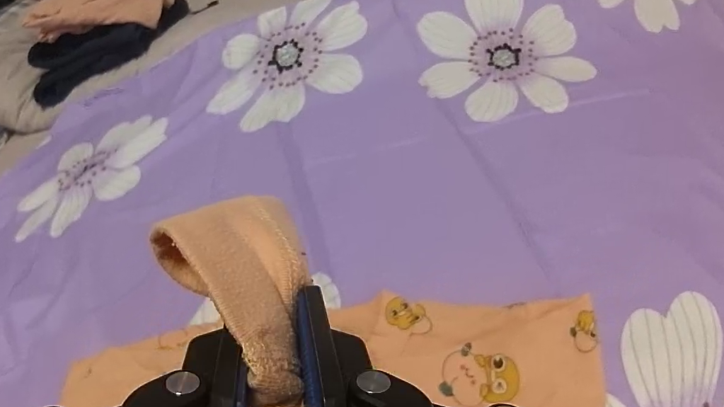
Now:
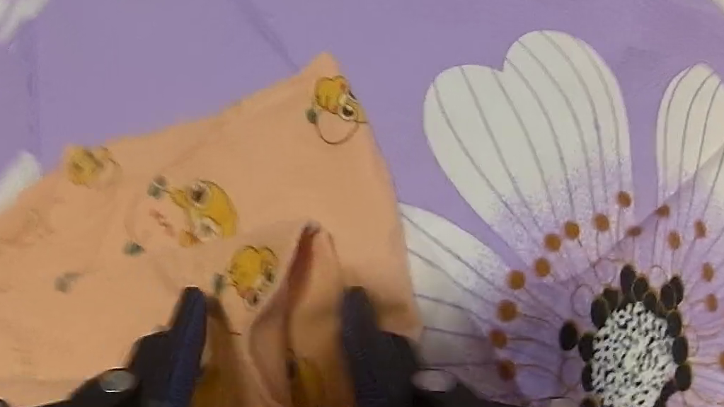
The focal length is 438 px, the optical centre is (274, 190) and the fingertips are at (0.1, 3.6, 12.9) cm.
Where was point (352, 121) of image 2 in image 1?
[594, 340]
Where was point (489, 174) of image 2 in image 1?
[647, 381]
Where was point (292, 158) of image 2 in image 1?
[559, 355]
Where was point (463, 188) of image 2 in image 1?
[633, 387]
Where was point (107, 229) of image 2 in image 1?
[423, 369]
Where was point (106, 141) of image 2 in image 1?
[417, 298]
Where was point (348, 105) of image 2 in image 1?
[593, 330]
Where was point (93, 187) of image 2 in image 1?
[407, 332]
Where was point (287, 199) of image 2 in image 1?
[554, 380]
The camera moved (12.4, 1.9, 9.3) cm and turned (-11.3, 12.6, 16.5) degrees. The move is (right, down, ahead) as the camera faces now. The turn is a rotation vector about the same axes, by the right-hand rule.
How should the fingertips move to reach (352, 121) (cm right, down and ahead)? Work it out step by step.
Match in image 1: (594, 340)
Lens distortion: too large to triangulate
Depth by eye ≈ 14.6 cm
Right of the camera = (x - centre x) * depth / focal length = (352 - 274) * 14.6 / 438 = 2.6 cm
Down from the camera = (y - centre y) * depth / focal length = (121 - 190) * 14.6 / 438 = -2.3 cm
From the fingertips = (right, down, depth) - fingertips = (2.6, -2.3, 14.6) - (0.1, 3.6, 12.9) = (2.5, -5.9, 1.7) cm
If I closed now, would that point be between the fingertips? no
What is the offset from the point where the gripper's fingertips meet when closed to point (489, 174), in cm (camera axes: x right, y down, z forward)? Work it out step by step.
Match in image 1: (647, 381)
Lens distortion: too large to triangulate
Depth by eye ≈ 13.5 cm
Right of the camera ≈ 7.2 cm
Down from the camera ≈ -0.5 cm
From the fingertips = (right, down, depth) - fingertips = (7.2, -0.5, 13.5) - (0.1, 3.6, 12.9) = (7.1, -4.1, 0.6) cm
If I closed now, would that point be between the fingertips? no
